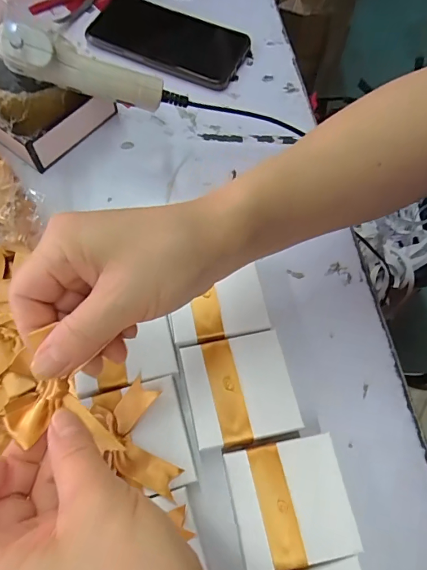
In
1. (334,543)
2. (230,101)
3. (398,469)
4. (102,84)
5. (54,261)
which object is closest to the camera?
(54,261)

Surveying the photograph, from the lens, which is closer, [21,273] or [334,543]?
[21,273]

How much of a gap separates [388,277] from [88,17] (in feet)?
1.73

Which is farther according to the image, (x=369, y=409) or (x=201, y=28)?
(x=201, y=28)

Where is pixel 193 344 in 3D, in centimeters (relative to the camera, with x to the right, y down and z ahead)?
(-1.5, 4.3, 27.6)

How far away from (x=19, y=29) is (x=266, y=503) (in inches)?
13.49

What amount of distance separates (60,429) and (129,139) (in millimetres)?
292

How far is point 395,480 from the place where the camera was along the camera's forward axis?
0.26 m

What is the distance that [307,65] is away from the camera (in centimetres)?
74.4

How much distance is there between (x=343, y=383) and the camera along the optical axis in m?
0.29

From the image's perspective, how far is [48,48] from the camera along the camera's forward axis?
0.28 metres

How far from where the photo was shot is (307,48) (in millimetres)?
760

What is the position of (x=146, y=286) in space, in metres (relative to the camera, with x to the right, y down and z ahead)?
(-0.029, 0.001, 0.170)

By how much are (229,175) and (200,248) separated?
0.697 ft

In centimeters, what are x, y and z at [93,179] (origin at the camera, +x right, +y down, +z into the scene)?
(-10.8, -9.3, 36.4)

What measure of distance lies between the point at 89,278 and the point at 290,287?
18.6 cm

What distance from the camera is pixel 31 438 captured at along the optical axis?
171 millimetres

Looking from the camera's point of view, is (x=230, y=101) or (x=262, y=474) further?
(x=230, y=101)

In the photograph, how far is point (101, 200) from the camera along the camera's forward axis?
358 millimetres

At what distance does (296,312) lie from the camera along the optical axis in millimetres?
313

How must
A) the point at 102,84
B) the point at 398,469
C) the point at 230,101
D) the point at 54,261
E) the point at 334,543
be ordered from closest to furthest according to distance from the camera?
the point at 54,261
the point at 334,543
the point at 398,469
the point at 102,84
the point at 230,101

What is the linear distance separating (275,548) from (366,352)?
6.05 inches

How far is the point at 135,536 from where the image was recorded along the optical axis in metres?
0.13
